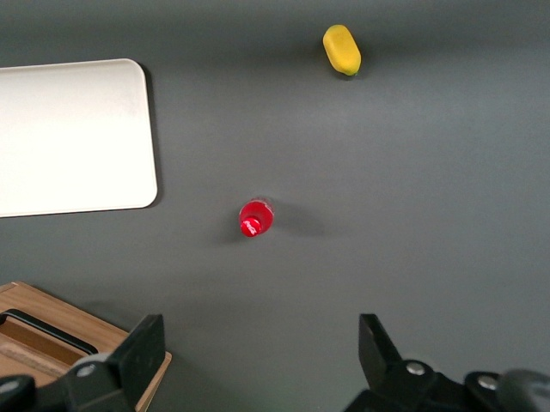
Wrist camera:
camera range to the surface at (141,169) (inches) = 24.4
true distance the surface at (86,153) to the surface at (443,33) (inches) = 27.4
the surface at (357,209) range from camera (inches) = 24.8
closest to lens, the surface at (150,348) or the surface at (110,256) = surface at (150,348)
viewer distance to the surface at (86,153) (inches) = 24.3
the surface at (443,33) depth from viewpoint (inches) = 23.5
